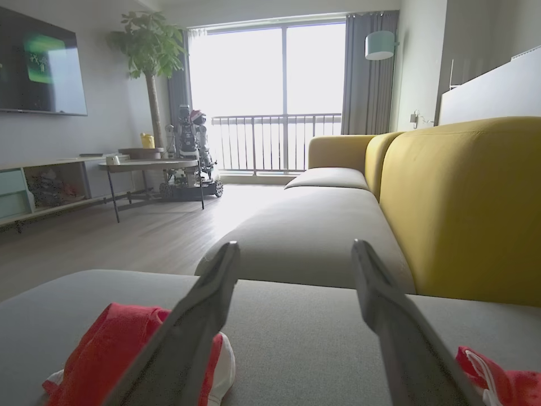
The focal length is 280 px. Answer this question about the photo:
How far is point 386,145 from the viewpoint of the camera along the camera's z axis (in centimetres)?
154.5

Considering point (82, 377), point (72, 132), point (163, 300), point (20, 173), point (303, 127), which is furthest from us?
point (303, 127)

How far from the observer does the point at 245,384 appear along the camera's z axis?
0.963ft

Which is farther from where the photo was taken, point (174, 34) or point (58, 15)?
point (174, 34)

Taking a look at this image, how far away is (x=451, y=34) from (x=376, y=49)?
4.407 feet

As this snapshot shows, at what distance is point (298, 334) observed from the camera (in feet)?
1.203

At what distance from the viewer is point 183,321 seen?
0.075 metres

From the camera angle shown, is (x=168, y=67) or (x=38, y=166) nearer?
(x=38, y=166)

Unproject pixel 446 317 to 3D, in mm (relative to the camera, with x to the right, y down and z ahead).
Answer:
(260, 170, 394)

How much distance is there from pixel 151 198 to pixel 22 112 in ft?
4.175

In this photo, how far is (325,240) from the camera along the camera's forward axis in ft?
2.526

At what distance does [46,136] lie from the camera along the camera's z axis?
2357 mm

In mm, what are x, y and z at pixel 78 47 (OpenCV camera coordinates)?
(-1698, -1374, 2539)

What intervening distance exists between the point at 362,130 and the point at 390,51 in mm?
906

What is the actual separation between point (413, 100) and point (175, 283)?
7.318ft

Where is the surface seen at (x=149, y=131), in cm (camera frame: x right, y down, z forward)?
(-143.8, -85.9, 347.4)

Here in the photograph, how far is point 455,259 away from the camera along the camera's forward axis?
528mm

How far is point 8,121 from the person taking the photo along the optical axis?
208.2 cm

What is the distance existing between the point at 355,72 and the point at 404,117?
1.145 meters

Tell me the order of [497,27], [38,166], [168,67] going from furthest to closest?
[168,67] → [38,166] → [497,27]

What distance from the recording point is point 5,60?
1977 mm

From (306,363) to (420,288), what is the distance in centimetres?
42.7

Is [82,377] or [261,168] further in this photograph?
[261,168]
